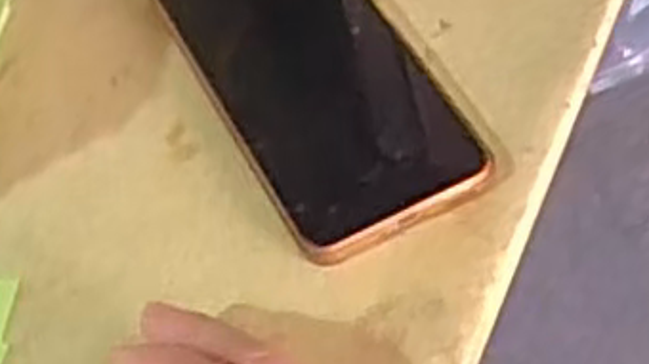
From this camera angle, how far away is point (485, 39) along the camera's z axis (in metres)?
0.52

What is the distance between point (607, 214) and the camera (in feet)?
4.20

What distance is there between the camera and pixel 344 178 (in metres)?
0.46

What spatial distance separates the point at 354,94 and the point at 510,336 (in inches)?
28.60

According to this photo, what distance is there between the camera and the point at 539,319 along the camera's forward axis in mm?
1187

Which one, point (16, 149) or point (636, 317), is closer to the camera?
point (16, 149)

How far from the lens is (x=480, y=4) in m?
0.53

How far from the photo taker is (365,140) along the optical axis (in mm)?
471

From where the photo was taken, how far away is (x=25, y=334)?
1.465ft

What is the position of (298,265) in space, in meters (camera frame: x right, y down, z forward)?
(-0.009, 0.030, 0.455)

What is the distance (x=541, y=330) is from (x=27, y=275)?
793 millimetres

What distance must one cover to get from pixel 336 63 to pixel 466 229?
86 mm

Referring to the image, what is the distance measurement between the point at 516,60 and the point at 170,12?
0.461 ft

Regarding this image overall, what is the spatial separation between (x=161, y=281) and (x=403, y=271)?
0.09 m

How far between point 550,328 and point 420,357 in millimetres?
786

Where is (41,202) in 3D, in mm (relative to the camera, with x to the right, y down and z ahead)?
(-107, 8, 483)

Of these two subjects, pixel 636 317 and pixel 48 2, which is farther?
pixel 636 317

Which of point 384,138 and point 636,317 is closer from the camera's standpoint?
point 384,138

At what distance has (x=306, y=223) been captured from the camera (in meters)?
0.46

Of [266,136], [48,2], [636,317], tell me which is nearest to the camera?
[266,136]

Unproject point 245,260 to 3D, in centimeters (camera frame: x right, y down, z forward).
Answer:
(-2.8, 2.8, 46.0)

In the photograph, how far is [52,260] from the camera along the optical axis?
467 mm

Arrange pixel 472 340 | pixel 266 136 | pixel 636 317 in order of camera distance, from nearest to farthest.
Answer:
1. pixel 472 340
2. pixel 266 136
3. pixel 636 317
